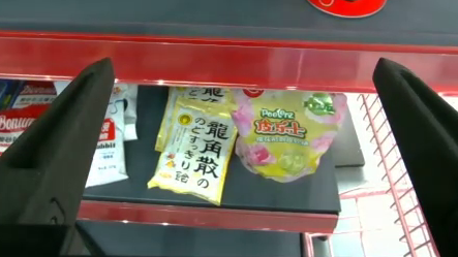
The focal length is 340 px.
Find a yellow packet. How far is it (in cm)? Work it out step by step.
Location: (194, 157)
Endpoints: (184, 193), (207, 104)
Span in the image = sqrt((207 - 184)**2 + (193 - 104)**2) = 92 px
Real span ~ 17.5 cm
Distance = focal length * real span / span in the image = 340 * 17.5 / 92 = 64.7 cm
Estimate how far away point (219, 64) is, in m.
0.256
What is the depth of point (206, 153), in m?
0.617
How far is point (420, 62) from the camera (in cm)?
24.7
